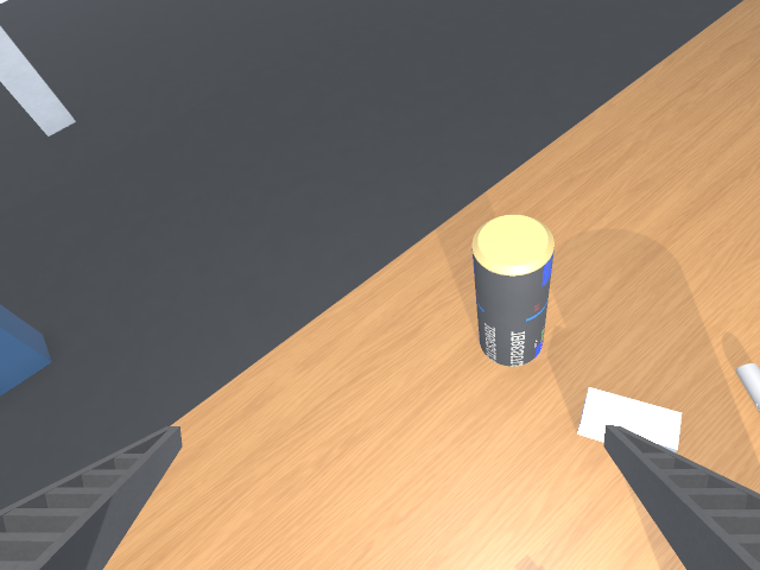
Laterally, the block lies away from the gripper tips by 17 cm right.
The axial distance from the jaws to the block is 21 cm.
The sideways and vertical offset from the gripper's axis to the point at 551,553 is 11 cm right and 19 cm down.
The lateral offset of the can from the gripper fingertips is 8 cm right.
